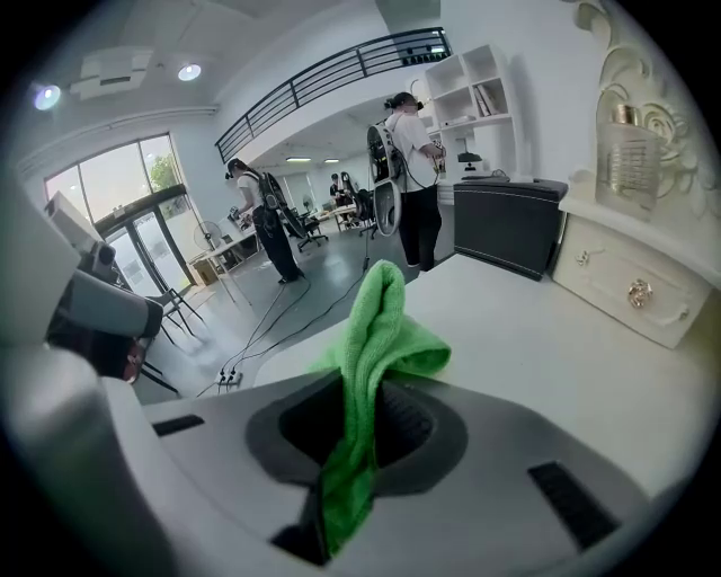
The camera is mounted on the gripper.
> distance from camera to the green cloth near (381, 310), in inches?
3.8
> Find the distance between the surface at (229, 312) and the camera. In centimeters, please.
191.5
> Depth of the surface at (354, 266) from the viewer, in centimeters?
207.5
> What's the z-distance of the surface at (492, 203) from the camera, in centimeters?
14.7
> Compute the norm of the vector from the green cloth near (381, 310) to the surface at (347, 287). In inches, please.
63.7
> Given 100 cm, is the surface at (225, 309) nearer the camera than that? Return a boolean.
False
